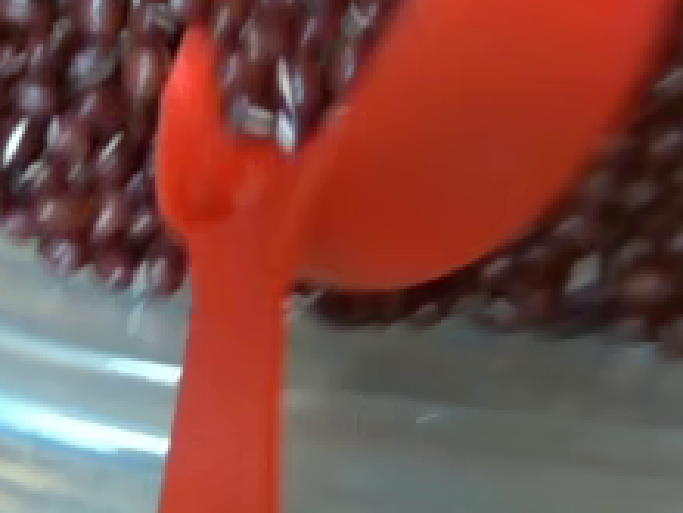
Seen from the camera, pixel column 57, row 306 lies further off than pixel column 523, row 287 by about 3.5 centimetres.
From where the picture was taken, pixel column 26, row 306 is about 17.2 centimetres away.
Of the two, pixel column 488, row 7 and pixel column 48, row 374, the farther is pixel column 48, row 374.
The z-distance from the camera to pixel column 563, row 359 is 16.9 centimetres.
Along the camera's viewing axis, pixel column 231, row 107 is 12.3 centimetres out.
